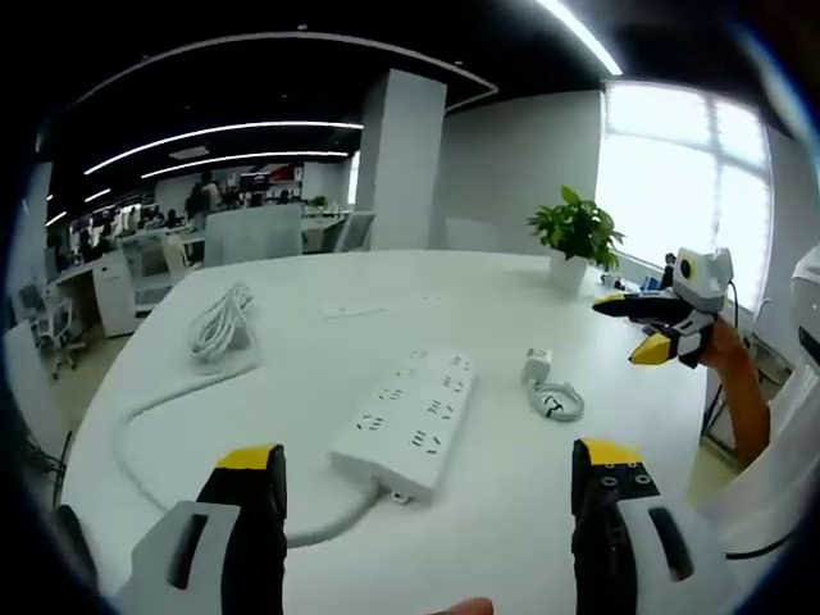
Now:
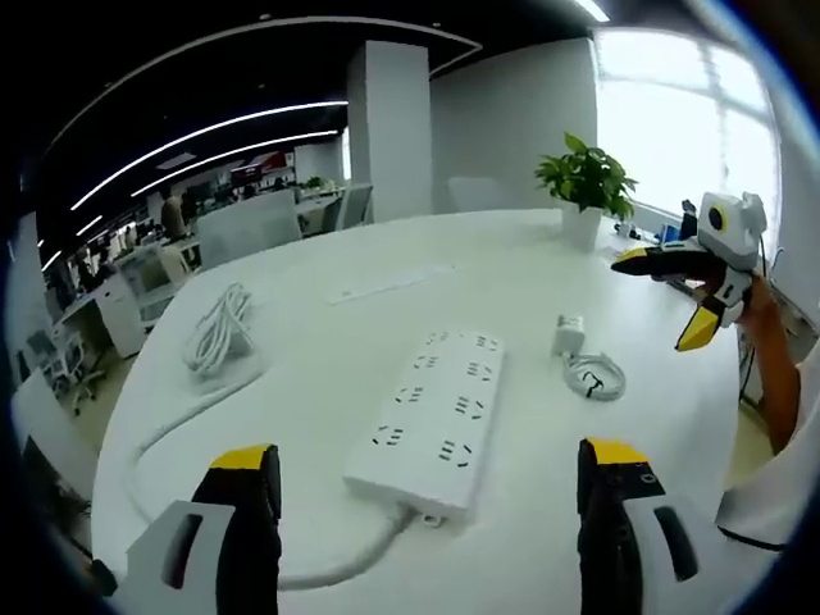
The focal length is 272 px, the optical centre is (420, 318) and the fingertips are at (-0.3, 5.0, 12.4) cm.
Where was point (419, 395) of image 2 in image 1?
[399, 395]
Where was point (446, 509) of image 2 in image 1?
[416, 487]
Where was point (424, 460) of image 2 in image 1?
[399, 444]
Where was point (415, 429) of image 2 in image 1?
[393, 420]
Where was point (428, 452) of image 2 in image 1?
[403, 439]
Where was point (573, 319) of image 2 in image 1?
[541, 352]
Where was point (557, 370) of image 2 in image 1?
[523, 393]
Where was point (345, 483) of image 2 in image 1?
[329, 457]
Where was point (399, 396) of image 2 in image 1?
[381, 394]
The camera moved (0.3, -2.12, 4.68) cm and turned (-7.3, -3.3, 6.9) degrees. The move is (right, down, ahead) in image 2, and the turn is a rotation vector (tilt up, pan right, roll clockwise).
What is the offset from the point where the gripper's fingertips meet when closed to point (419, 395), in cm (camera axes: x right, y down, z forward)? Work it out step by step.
Same point in image 1: (399, 395)
Lens distortion: small
Without the rotation = (399, 395) rotated by (7.3, 3.3, -6.9) degrees = (422, 360)
Disparity in y = 360 - 395 = -35 px
Pixels from centre = 360 - 318 = 42 px
Depth = (focal length * move down - pixels from centre * move ahead) / disparity = (272 * (-2.12) - 42 * 4.68) / (-35) = (-576.64 - 196.56) / (-35) = -773.2 / (-35) = 22.1 cm
Right of the camera = (x - centre x) * depth / focal length = (419 - 420) * 22.1 / 272 = -0.1 cm
Down from the camera = (y - centre y) * depth / focal length = (395 - 318) * 22.1 / 272 = 6.3 cm
Offset = (right, down, depth) - fingertips = (-0.1, 6.3, 22.1) - (-0.3, 5.0, 12.4) = (0.2, 1.3, 9.7) cm
Would the fingertips close on that exact spot? no
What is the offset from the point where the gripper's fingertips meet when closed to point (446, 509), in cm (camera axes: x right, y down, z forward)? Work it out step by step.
Same point in image 1: (416, 487)
Lens distortion: too large to triangulate
Depth ~ 14.2 cm
Right of the camera ~ 1.6 cm
Down from the camera ~ 12.2 cm
Offset = (right, down, depth) - fingertips = (1.6, 12.2, 14.2) - (-0.3, 5.0, 12.4) = (1.9, 7.2, 1.8) cm
Would the fingertips close on that exact spot? no
